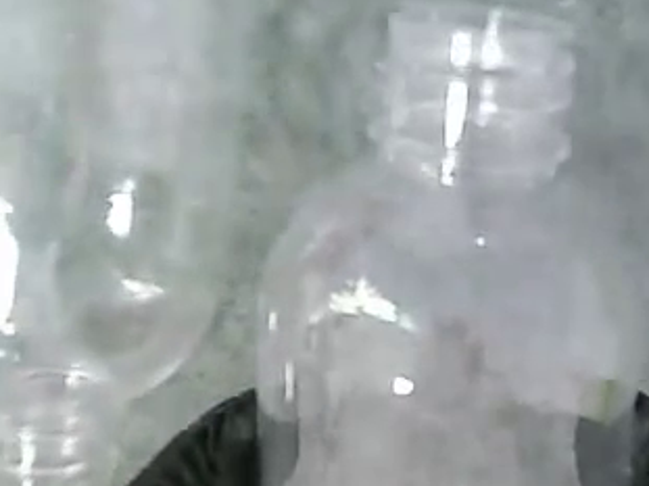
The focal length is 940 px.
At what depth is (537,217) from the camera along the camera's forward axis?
0.146 metres

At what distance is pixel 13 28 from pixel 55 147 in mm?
19

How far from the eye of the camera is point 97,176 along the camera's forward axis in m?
0.158

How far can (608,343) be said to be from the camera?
15.5 cm

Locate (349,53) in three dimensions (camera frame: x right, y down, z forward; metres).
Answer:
(0.004, -0.030, 0.151)

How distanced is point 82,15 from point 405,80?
5.0 cm

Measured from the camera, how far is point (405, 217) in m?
0.144

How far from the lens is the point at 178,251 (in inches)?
6.31

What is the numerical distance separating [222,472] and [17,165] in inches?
2.65

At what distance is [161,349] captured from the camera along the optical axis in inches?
6.46

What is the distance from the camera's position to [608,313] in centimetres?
15.5

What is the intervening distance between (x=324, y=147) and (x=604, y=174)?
46 millimetres

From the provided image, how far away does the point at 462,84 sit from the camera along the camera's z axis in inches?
5.59

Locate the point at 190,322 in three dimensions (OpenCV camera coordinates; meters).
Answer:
(-0.022, 0.013, 0.163)

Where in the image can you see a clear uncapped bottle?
(445, 345)
